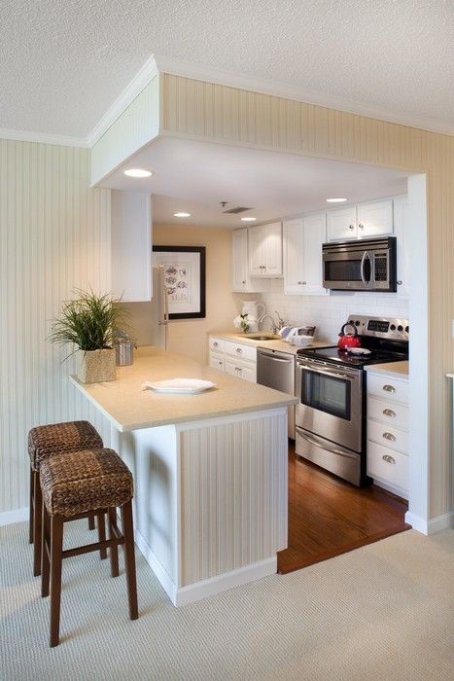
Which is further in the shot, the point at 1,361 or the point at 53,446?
the point at 1,361

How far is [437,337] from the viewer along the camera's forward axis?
300 centimetres

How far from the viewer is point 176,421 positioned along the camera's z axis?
7.22ft

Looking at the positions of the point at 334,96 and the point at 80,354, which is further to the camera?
the point at 80,354

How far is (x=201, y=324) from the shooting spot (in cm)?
584

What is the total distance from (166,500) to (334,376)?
1.90m

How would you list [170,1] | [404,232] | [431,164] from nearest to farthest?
[170,1] → [431,164] → [404,232]

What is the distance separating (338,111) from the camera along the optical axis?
8.32 ft

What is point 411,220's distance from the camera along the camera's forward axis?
303cm

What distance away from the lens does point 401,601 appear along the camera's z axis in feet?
7.79

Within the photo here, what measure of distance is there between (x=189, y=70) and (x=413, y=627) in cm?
258

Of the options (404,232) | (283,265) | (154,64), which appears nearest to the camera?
(154,64)

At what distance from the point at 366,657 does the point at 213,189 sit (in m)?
2.64

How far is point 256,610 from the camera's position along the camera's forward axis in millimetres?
2311

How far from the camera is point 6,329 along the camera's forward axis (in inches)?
121

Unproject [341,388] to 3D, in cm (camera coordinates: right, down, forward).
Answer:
(87, 37, 382)

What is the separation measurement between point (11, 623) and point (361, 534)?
195 cm

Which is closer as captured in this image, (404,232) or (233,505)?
(233,505)

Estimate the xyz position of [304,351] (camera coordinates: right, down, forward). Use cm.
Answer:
(66, 9, 425)

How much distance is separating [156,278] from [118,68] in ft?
7.23

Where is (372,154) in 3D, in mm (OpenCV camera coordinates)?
(781, -998, 2682)

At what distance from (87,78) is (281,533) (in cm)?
240

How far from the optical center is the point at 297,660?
200 centimetres
